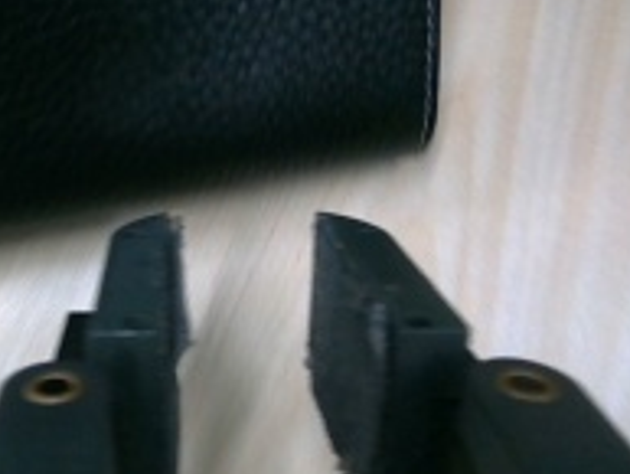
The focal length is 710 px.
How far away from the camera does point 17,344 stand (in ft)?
0.41

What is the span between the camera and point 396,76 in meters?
0.14

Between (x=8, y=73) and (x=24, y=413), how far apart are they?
0.260 ft

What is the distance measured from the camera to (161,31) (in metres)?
0.13

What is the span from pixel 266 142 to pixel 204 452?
5.9cm

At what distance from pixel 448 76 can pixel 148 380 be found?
107 millimetres

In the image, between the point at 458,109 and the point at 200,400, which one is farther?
the point at 458,109

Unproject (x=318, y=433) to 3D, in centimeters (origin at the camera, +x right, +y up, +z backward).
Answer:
(0.0, -3.5, -12.8)

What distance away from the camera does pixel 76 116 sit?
0.413 feet

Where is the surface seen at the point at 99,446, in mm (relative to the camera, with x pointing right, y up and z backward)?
(-18, -18, -58)

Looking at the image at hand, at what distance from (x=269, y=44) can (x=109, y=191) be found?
0.136 feet

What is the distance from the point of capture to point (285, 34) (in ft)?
0.44

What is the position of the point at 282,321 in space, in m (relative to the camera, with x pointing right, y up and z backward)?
(-0.007, -0.016, -0.134)

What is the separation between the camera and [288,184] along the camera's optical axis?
143 millimetres

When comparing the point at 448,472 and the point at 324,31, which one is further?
the point at 324,31

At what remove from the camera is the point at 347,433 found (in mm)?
90

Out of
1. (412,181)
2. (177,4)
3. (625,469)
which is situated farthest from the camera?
(412,181)

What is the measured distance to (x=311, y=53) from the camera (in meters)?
0.14

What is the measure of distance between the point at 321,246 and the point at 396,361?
2.7 centimetres

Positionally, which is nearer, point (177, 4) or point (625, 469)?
point (625, 469)

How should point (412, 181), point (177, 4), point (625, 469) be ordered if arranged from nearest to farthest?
point (625, 469) < point (177, 4) < point (412, 181)

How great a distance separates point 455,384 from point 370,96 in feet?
0.25

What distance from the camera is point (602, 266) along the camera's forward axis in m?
0.15
